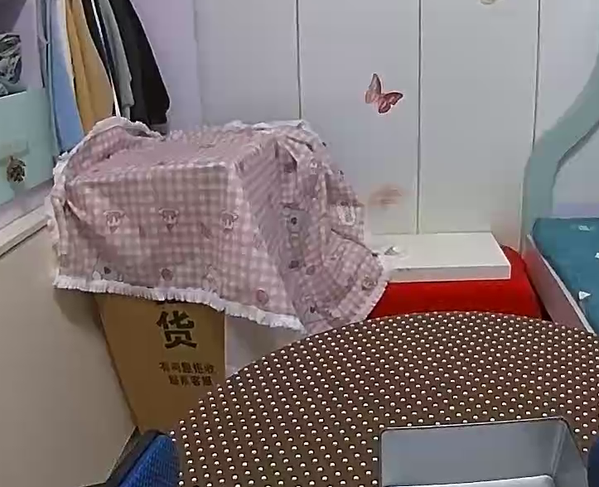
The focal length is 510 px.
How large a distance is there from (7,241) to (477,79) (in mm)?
1438

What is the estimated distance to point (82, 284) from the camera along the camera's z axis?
1.128 metres

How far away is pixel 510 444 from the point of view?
33.7cm

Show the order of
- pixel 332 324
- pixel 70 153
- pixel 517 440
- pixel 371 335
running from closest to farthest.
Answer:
1. pixel 517 440
2. pixel 371 335
3. pixel 70 153
4. pixel 332 324

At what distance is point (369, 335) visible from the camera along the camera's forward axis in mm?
600

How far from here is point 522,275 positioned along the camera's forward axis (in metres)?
1.504

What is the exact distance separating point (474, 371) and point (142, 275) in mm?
858

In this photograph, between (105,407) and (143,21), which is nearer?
(105,407)

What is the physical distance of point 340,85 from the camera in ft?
5.375

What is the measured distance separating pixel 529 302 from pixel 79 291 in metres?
1.282

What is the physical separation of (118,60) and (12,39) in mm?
362

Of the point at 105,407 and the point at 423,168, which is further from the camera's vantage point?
the point at 423,168

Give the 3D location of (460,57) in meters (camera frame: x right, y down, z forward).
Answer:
(0.505, -0.623, 1.533)

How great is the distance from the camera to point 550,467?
0.340m

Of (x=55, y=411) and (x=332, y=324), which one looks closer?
(x=55, y=411)

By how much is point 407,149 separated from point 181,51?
2.744ft

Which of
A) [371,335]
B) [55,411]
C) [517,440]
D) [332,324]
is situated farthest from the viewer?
[332,324]

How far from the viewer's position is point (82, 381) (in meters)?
1.162

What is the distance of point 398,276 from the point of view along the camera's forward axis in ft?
4.996

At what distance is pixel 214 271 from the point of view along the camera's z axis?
1106 millimetres

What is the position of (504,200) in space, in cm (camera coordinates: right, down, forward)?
(71.4, -16.3, 167.6)

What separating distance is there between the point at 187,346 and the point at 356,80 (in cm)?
99.7

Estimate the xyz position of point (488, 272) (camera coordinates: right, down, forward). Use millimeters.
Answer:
(572, 85, 1468)
